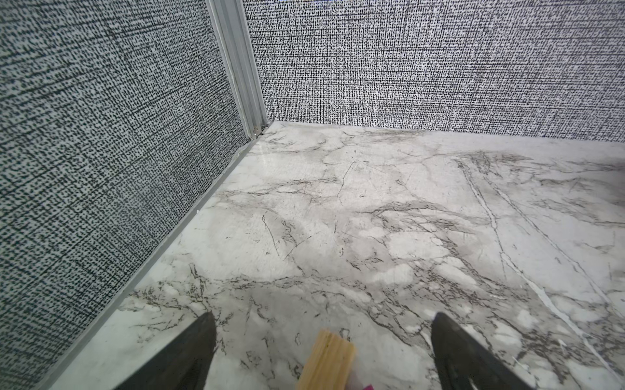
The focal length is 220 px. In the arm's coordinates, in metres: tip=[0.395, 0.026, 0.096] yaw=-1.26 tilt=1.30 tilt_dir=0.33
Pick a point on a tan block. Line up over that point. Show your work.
Tan block: pixel (326, 359)
Spot straight below the gripper: (325, 374)
Gap right in the picture ≈ 0.000 m
Gap up in the picture ≈ 0.007 m
Picture right, in the arm's axes = (cos(yaw), sin(yaw)) = (cos(-1.26), sin(-1.26)) = (0.306, -0.952)
Picture up, in the arm's axes = (-sin(yaw), cos(yaw)) = (0.952, 0.306)
Move = gap right × picture right + gap up × picture up = 0.000 × (0.306, -0.952) + 0.007 × (0.952, 0.306) = (0.007, 0.002) m
New position = tip + move = (0.395, 0.026) + (0.007, 0.002) = (0.402, 0.028) m
Length of the move = √(0.007² + 0.002²) = 0.007 m
Lined up to begin with (within 0.02 m)? 0.007 < 0.02, so yes
